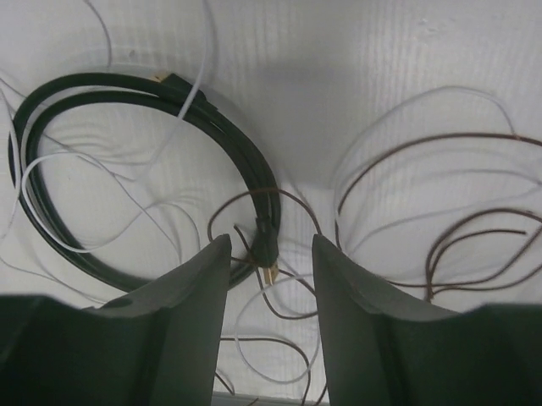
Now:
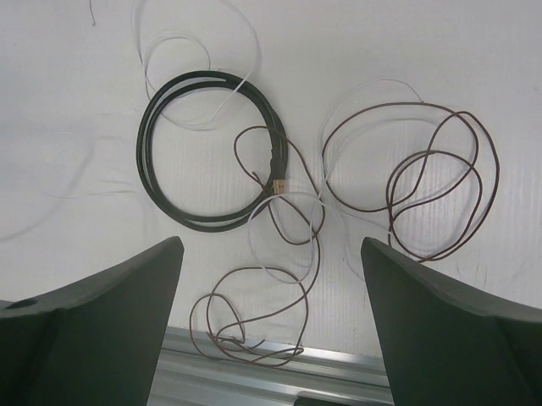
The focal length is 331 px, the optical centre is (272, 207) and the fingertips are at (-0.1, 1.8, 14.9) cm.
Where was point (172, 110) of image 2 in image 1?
[64, 130]
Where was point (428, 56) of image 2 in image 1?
out of view
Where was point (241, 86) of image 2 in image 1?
[189, 109]
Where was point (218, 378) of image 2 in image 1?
out of view
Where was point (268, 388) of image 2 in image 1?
out of view
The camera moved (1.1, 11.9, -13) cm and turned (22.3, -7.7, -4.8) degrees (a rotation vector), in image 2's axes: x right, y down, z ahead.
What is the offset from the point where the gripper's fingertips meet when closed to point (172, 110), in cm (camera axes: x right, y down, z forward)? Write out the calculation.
Match in image 1: (64, 130)
Lens distortion: small
Without the rotation = (64, 130) rotated by (-22.3, 7.7, 4.8) degrees = (127, 248)
Disparity in y = 248 − 110 = 138 px
Pixels from centre = 248 − 207 = 41 px
Depth = (focal length × move down − pixels from centre × move ahead) / disparity = (331 × 11.9 − 41 × (-13)) / 138 = (3938.9 − (-533)) / 138 = 4471.9 / 138 = 32.4 cm
Right of the camera = (x − centre x) × depth / focal length = (172 − 272) × 32.4 / 331 = -9.8 cm
Down from the camera = (y − centre y) × depth / focal length = (110 − 207) × 32.4 / 331 = -9.5 cm
From the fingertips = (right, down, depth) − fingertips = (-9.8, -9.5, 32.4) − (-0.1, 1.8, 14.9) = (-9.7, -11.3, 17.5) cm
Is that point where the fingertips would close? no
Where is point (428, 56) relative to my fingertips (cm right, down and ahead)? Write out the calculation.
Match in image 1: out of view, so can't triangulate
Depth ≈ 26.4 cm
Right of the camera ≈ 12.7 cm
Down from the camera ≈ -12.2 cm
From the fingertips = (right, down, depth) − fingertips = (12.7, -12.2, 26.4) − (-0.1, 1.8, 14.9) = (12.8, -14.0, 11.5) cm
Is that point where the fingertips would close? no
